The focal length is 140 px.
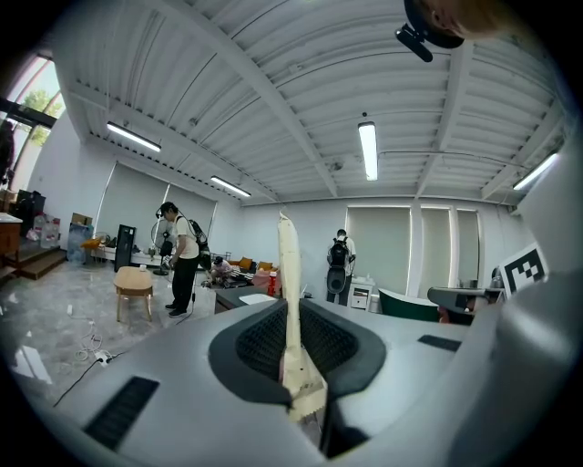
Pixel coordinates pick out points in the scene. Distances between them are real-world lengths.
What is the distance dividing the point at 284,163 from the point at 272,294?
8.004ft

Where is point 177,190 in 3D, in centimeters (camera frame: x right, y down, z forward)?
(-351.6, -131.6, 336.5)

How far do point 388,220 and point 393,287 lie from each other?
1587mm

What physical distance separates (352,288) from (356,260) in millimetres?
859

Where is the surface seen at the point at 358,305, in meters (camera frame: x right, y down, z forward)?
(1.256, 1.380, 2.342)

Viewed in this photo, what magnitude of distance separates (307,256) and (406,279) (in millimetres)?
2493

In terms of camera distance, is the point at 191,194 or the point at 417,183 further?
the point at 191,194

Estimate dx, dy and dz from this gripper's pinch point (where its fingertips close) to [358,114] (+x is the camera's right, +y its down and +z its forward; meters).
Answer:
(0.790, -1.510, 1.173)

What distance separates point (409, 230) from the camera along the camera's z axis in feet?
8.738

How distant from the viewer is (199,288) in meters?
2.628

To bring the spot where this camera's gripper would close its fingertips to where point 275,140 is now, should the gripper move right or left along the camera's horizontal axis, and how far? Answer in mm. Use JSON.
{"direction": "left", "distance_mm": 293}

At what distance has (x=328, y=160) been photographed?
2142mm

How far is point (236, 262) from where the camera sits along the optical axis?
446.8cm

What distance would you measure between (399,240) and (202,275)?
537.9 cm

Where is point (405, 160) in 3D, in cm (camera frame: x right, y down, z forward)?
(193.5, -124.8, 182.0)

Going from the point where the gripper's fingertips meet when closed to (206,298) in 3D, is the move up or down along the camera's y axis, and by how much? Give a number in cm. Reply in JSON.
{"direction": "down", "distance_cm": 120.2}

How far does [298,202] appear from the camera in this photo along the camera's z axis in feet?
13.613

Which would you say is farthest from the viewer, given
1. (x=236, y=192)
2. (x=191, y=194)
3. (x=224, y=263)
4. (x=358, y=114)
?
(x=236, y=192)

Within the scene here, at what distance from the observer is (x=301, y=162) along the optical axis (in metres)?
2.529

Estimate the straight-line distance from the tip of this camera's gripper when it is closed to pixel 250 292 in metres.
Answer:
1.263

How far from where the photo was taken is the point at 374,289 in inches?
110.15

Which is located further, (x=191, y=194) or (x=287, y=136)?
(x=191, y=194)

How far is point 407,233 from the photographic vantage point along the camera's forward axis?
8.779 feet

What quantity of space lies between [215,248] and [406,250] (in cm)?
566.9

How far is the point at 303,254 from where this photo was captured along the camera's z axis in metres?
3.719

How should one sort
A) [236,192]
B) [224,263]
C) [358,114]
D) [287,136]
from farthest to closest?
[236,192], [224,263], [287,136], [358,114]

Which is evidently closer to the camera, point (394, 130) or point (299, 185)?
point (394, 130)
